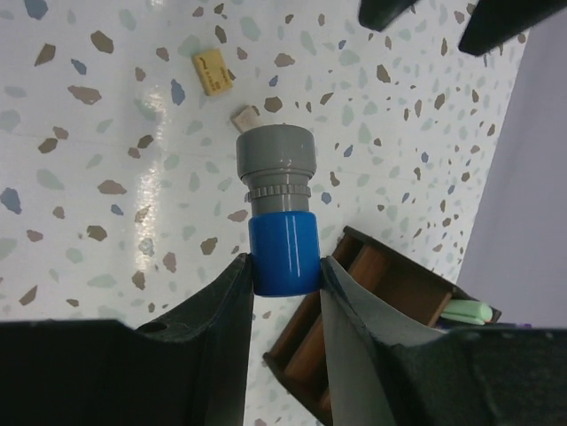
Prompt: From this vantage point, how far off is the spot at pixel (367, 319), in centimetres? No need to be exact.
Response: Approx. 8cm.

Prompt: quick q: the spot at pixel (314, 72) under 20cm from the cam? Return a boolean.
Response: False

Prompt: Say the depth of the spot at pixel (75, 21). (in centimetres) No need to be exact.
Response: Approx. 24cm.

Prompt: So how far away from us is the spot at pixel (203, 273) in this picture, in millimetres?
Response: Approx. 344mm.

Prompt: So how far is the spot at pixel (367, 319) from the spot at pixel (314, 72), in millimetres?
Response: Approx. 311mm.

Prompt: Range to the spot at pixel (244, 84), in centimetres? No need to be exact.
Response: Approx. 31cm.

